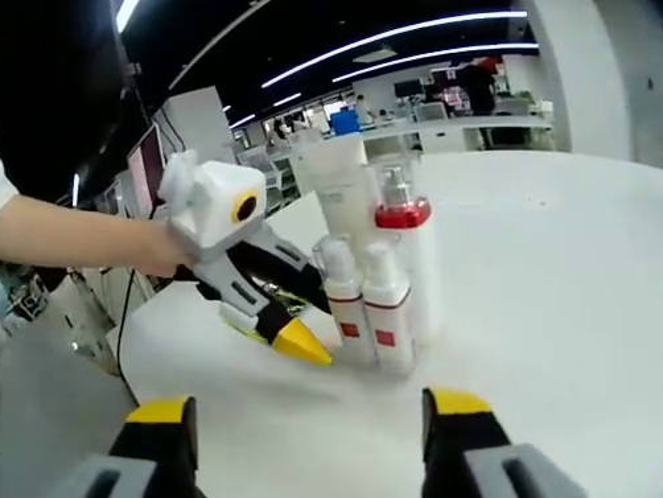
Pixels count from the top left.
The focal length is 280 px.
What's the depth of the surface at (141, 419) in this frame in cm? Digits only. 6.8
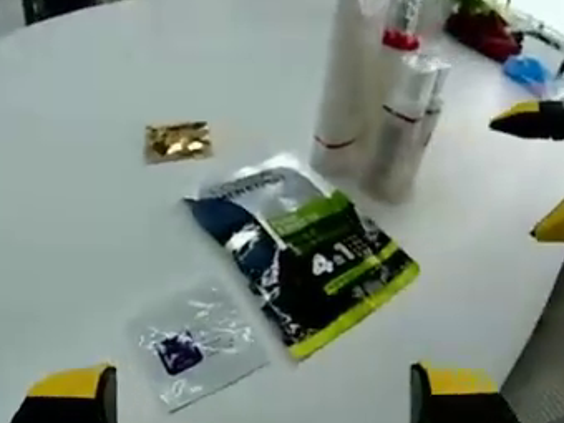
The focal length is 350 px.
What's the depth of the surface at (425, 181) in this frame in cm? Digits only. 32.7
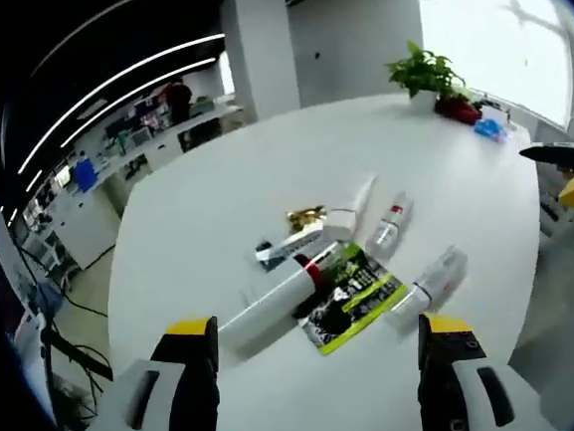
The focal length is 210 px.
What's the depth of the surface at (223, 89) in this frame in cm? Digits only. 477.5
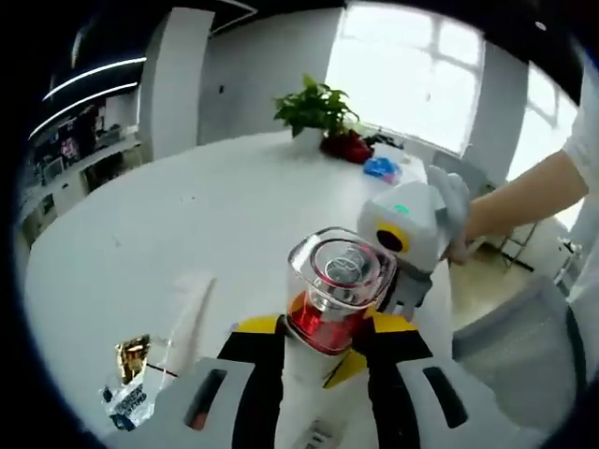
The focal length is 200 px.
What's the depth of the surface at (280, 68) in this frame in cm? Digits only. 182.0
